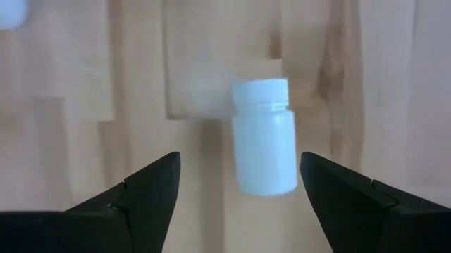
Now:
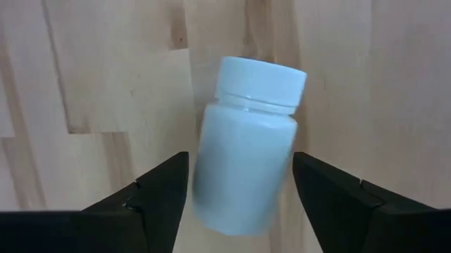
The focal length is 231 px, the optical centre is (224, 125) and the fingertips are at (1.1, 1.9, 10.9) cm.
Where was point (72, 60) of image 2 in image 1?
[181, 59]
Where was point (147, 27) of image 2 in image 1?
[250, 40]
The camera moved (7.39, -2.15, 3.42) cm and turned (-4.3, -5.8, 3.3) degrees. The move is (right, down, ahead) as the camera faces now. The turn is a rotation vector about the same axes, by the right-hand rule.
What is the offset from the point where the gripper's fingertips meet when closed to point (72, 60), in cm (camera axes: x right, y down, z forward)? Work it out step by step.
Same point in image 1: (181, 59)
Lens distortion: small
Corrected for the turn = (181, 59) rotated by (4.3, 5.8, -3.3) degrees = (200, 43)
Shift in x = 200 − 72 = 128 px
Pixels from centre = 200 − 224 = -24 px
Depth = (focal length × move right − pixels from centre × move ahead) ÷ shift = (231 × 7.39 − (-24) × 3.42) ÷ 128 = (1707.09 − (-82.08)) ÷ 128 = 1789.17 ÷ 128 = 14.0 cm
Right of the camera = (x − centre x) × depth ÷ focal length = (72 − 224) × 14.0 ÷ 231 = -9.2 cm
Down from the camera = (y − centre y) × depth ÷ focal length = (60 − 125) × 14.0 ÷ 231 = -3.9 cm
Offset = (right, down, depth) − fingertips = (-9.2, -3.9, 14.0) − (1.1, 1.9, 10.9) = (-10.3, -5.8, 3.1) cm
Is that point where the fingertips would close? no
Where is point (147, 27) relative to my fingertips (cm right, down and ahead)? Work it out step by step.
Same point in image 1: (250, 40)
Lens distortion: small
Corrected for the turn = (250, 40) rotated by (4.3, 5.8, -3.3) degrees = (270, 16)
Shift in x = 270 − 147 = 123 px
Pixels from centre = 270 − 224 = 46 px
Depth = (focal length × move right − pixels from centre × move ahead) ÷ shift = (231 × 7.39 − 46 × 3.42) ÷ 123 = (1707.09 − 157.32) ÷ 123 = 1549.77 ÷ 123 = 12.6 cm
Right of the camera = (x − centre x) × depth ÷ focal length = (147 − 224) × 12.6 ÷ 231 = -4.2 cm
Down from the camera = (y − centre y) × depth ÷ focal length = (27 − 125) × 12.6 ÷ 231 = -5.3 cm
Offset = (right, down, depth) − fingertips = (-4.2, -5.3, 12.6) − (1.1, 1.9, 10.9) = (-5.3, -7.2, 1.7) cm
Is that point where the fingertips would close? no
